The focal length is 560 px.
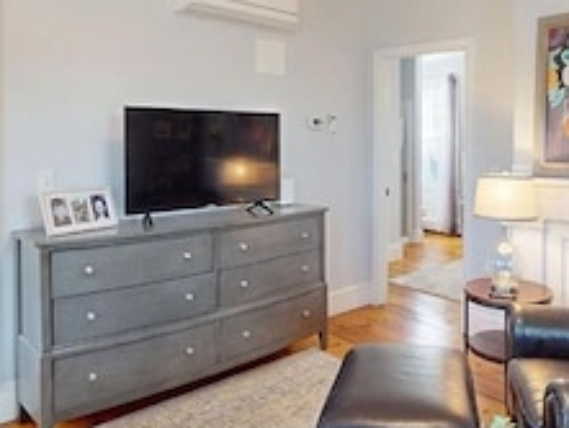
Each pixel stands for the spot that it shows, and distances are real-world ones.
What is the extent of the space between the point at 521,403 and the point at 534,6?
2.10 m

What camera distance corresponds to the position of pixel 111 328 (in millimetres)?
2799

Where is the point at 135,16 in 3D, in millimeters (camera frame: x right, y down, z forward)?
(-819, -1144, 3228)

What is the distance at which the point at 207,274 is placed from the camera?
3070 mm

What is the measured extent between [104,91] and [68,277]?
108 centimetres

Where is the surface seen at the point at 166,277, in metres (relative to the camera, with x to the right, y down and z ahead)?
(-0.54, 0.28, 2.93)

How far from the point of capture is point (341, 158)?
4336 mm

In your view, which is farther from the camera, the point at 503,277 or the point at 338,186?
the point at 338,186

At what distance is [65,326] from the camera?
269cm

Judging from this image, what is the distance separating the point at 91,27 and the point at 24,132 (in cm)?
66

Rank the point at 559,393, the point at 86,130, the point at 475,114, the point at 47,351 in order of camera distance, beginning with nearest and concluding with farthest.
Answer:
the point at 559,393
the point at 47,351
the point at 86,130
the point at 475,114

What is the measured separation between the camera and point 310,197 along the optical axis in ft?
13.7

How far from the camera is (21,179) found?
9.80ft

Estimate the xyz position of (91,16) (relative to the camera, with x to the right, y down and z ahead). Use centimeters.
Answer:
(-101, -108, 308)

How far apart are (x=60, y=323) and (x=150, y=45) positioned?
1.60 meters

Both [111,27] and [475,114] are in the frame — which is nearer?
[111,27]

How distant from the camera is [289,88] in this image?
3978 millimetres

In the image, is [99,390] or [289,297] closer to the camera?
[99,390]

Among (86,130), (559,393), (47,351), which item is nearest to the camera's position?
(559,393)

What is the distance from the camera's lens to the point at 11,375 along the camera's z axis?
3050mm

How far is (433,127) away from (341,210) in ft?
12.5

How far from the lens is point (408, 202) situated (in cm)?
701

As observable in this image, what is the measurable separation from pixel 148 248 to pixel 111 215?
0.35m
